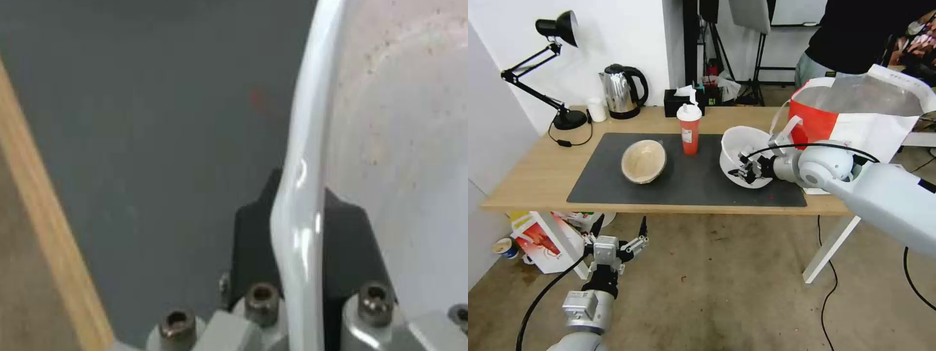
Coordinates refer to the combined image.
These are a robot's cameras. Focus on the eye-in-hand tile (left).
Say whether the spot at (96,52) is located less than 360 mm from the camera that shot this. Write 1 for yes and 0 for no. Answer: 1
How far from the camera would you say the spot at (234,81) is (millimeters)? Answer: About 247 mm.
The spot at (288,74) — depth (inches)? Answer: About 9.9 in.
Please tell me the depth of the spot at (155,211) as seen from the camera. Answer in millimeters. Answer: About 215 mm.
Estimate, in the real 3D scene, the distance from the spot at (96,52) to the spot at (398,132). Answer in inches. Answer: About 6.7 in.
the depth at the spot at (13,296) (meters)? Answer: About 0.954 m.
